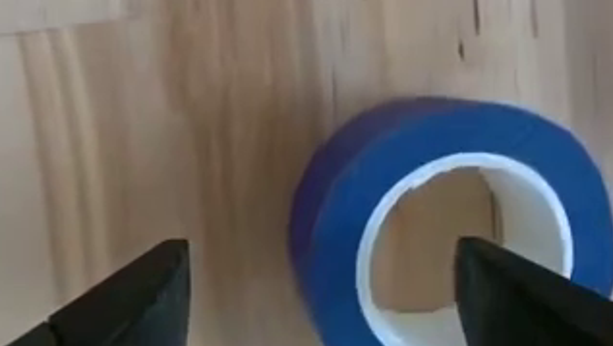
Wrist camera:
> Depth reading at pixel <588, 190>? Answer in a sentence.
The distance between the lens and pixel <588, 190> is 12 cm.
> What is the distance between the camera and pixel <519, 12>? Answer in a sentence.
The camera sees pixel <519, 12> at a depth of 14 cm.
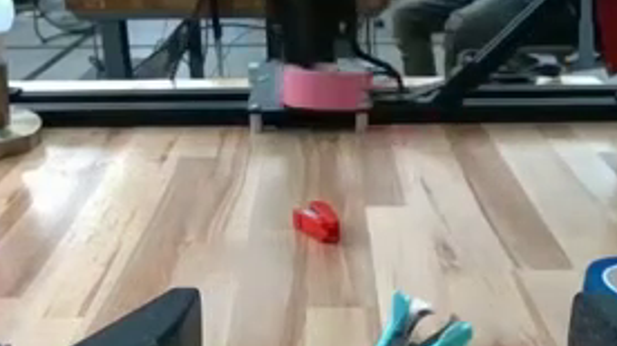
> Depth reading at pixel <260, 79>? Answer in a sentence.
The distance between the lens and pixel <260, 79> is 79 cm.
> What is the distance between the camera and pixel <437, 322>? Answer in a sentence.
The camera sees pixel <437, 322> at a depth of 42 cm.
